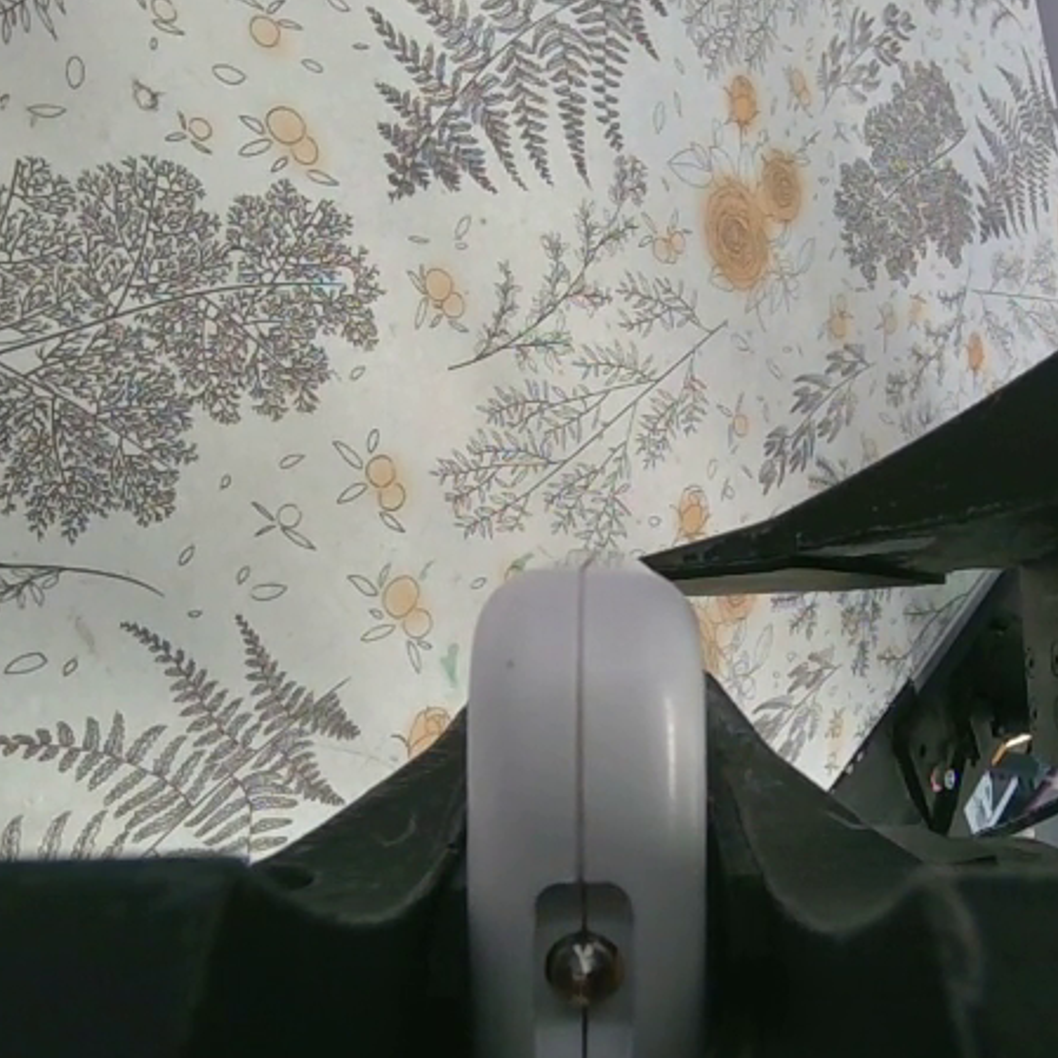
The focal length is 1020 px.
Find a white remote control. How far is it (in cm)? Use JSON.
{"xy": [587, 693], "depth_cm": 6.7}
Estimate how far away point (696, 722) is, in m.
0.070
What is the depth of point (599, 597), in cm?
7.1
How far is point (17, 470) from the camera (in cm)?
22.5
